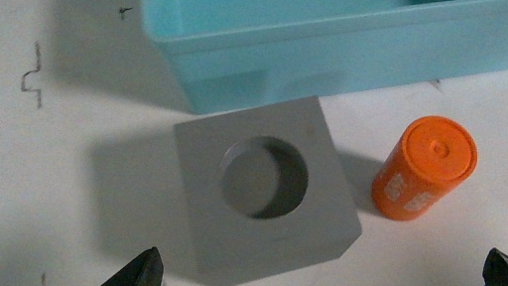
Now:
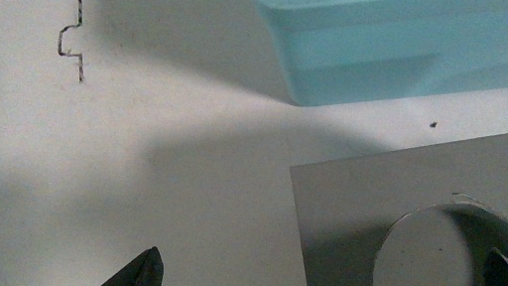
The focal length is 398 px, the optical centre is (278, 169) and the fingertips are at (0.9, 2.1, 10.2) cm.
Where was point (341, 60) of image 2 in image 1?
[209, 75]
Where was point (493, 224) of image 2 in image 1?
[285, 149]
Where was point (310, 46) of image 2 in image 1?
[187, 65]
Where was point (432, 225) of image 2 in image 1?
[258, 157]
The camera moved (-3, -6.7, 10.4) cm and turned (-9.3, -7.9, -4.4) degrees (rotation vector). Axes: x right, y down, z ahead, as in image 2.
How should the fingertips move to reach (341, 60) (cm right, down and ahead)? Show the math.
In image 1: (209, 75)
Lens distortion: small
Without the rotation = (209, 75) rotated by (9.3, 7.9, 4.4) degrees = (273, 2)
Disparity in x = 273 - 341 = -68 px
Pixels from centre = 273 - 278 = -5 px
Depth = (focal length * move right - pixels from centre * move ahead) / disparity = (398 * (-3) - (-5) * 10.4) / (-68) = (-1194 - (-52)) / (-68) = -1142 / (-68) = 16.8 cm
Right of the camera = (x - centre x) * depth / focal length = (341 - 278) * 16.8 / 398 = 2.7 cm
Down from the camera = (y - centre y) * depth / focal length = (60 - 169) * 16.8 / 398 = -4.6 cm
From the fingertips = (right, down, depth) - fingertips = (2.7, -4.6, 16.8) - (0.9, 2.1, 10.2) = (1.8, -6.7, 6.6) cm
If I closed now, would that point be between the fingertips? no
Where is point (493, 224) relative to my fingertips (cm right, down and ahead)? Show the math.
In image 1: (285, 149)
Lens distortion: small
Without the rotation = (285, 149) rotated by (9.3, 7.9, 4.4) degrees = (345, 85)
Disparity in x = 345 - 493 = -148 px
Pixels from centre = 345 - 278 = 67 px
Depth = (focal length * move right - pixels from centre * move ahead) / disparity = (398 * (-3) - 67 * 10.4) / (-148) = (-1194 - 696.8) / (-148) = -1890.8 / (-148) = 12.8 cm
Right of the camera = (x - centre x) * depth / focal length = (493 - 278) * 12.8 / 398 = 6.9 cm
Down from the camera = (y - centre y) * depth / focal length = (224 - 169) * 12.8 / 398 = 1.8 cm
From the fingertips = (right, down, depth) - fingertips = (6.9, 1.8, 12.8) - (0.9, 2.1, 10.2) = (6.0, -0.3, 2.6) cm
If I closed now, would that point be between the fingertips? no
